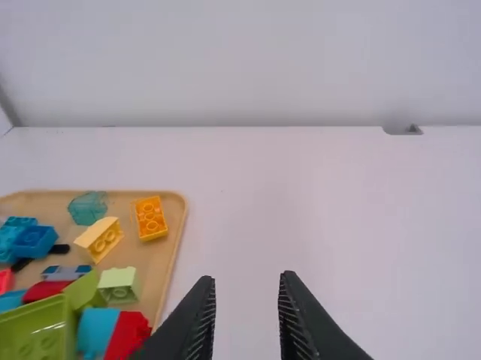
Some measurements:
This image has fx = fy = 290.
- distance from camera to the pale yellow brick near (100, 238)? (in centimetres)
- It's 32.4 centimetres away.
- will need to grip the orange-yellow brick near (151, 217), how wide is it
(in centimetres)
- I'd put it at 3.2 centimetres.
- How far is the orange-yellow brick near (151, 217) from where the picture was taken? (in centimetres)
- 35.0 centimetres or so.
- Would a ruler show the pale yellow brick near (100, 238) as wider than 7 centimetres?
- nope
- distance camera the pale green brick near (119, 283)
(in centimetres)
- I'd estimate 27.1 centimetres.
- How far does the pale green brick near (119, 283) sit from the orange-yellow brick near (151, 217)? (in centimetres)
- Looks like 9.5 centimetres.
